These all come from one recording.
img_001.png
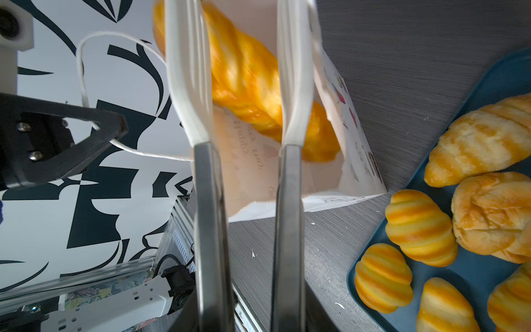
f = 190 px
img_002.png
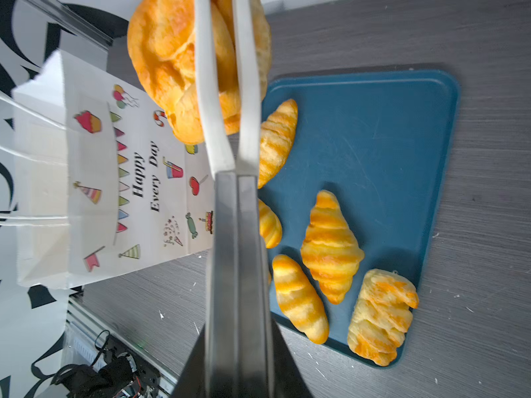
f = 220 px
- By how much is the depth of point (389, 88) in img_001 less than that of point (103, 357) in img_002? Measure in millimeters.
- 252mm
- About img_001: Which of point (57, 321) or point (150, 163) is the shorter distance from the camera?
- point (57, 321)
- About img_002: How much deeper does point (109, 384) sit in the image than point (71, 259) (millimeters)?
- 263mm
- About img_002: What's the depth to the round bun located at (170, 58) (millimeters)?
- 107mm
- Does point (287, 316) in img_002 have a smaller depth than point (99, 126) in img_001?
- no
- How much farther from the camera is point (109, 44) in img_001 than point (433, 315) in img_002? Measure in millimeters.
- 94mm
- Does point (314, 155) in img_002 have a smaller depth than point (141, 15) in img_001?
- yes
